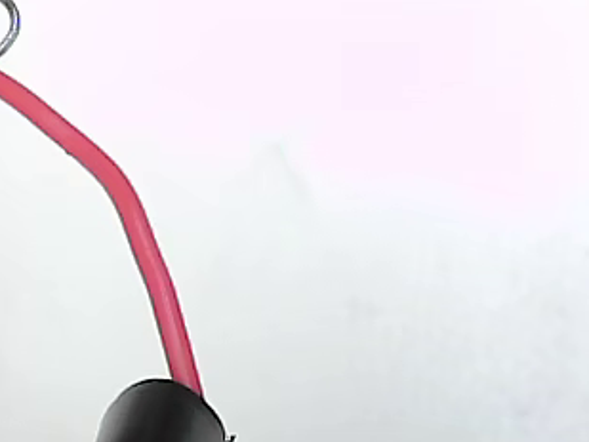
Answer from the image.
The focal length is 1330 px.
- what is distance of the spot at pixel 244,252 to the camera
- approx. 24.9 cm
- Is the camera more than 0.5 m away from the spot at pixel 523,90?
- no
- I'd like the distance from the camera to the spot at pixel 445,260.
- approx. 25.0 cm
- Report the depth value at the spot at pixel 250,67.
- approx. 26.4 cm
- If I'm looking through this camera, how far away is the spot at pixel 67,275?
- approx. 24.6 cm
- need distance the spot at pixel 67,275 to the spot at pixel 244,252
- approx. 3.4 cm
